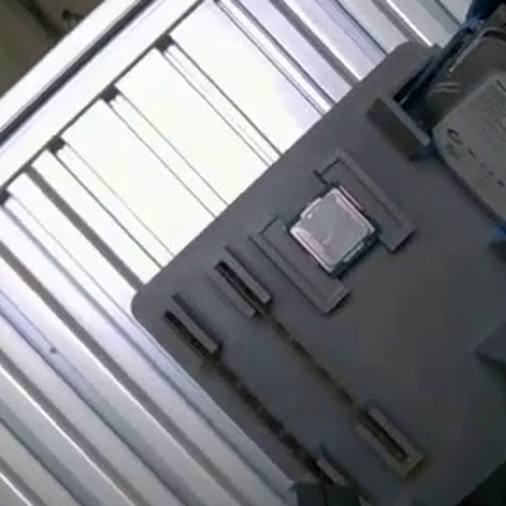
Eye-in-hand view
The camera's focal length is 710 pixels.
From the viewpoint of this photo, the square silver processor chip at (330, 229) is 0.360 m away.
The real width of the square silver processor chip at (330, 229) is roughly 0.036 m.
